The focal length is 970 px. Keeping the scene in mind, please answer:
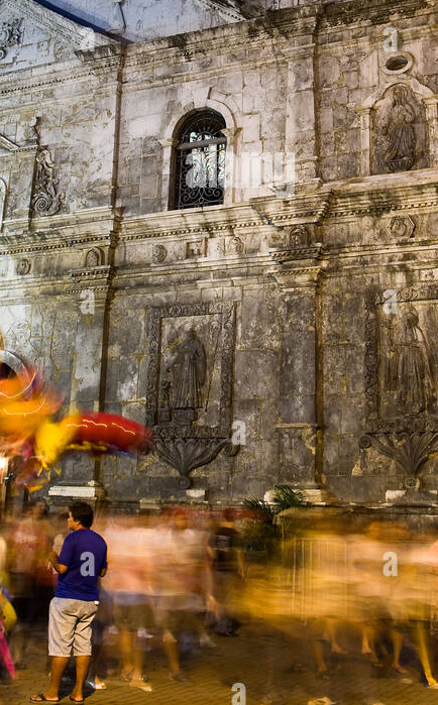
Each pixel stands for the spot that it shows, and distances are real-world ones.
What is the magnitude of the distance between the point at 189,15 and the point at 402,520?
387 inches

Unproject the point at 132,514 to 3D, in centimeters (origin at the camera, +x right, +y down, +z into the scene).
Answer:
(-137, 255, 1594)

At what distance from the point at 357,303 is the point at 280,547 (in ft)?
12.4

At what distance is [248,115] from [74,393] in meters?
5.72

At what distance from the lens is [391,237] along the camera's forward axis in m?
14.6

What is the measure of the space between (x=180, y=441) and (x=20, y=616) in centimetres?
399

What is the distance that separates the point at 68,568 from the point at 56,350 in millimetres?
9767

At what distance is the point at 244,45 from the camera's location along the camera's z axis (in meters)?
16.5

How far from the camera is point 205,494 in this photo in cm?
1552

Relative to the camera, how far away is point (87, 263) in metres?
17.5

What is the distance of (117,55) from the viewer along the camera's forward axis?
58.4ft

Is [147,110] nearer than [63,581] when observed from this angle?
No

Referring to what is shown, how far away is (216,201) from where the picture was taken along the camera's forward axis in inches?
658

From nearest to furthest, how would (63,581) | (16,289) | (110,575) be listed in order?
(63,581) < (110,575) < (16,289)

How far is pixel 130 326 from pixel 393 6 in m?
7.01

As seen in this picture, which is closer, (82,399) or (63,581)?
(63,581)

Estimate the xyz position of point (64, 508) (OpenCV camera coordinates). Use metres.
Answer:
(-2.56, 2.55, 16.54)

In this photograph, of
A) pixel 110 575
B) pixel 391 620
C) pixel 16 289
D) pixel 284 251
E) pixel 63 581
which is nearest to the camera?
pixel 63 581

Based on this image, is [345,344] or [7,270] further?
[7,270]

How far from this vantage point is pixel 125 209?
1740 centimetres

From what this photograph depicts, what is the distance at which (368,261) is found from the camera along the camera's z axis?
1475cm

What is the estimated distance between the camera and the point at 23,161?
18.9 meters

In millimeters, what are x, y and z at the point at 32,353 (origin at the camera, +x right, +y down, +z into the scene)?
(-3416, 0, 17987)
